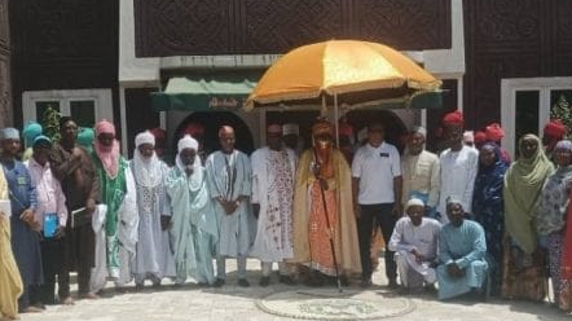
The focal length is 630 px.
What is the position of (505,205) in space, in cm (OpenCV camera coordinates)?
(199, 41, 579)

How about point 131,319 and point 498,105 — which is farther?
point 498,105

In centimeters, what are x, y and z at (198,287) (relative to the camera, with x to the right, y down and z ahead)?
(-91, 132, 647)

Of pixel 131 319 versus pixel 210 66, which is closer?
pixel 131 319

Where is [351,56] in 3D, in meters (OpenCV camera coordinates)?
(0.58, -0.93, 5.71)

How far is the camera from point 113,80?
10.1 metres

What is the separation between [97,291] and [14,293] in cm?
104

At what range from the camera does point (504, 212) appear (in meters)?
5.89

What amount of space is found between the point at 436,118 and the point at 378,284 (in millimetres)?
4199

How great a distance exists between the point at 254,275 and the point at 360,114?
4366 millimetres

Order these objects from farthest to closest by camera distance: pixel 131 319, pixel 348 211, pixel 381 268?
pixel 381 268 > pixel 348 211 > pixel 131 319

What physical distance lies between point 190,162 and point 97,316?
189cm

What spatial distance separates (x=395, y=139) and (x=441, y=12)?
2.24 metres

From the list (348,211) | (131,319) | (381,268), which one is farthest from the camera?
(381,268)

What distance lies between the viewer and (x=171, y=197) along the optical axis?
6.43m

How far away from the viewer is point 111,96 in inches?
396

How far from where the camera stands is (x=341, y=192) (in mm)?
6409

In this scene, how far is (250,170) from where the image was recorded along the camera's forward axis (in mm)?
6565

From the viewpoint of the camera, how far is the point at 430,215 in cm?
633

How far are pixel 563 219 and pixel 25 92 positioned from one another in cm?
811

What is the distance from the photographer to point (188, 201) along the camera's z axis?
6410 millimetres

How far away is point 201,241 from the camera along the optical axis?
21.1ft
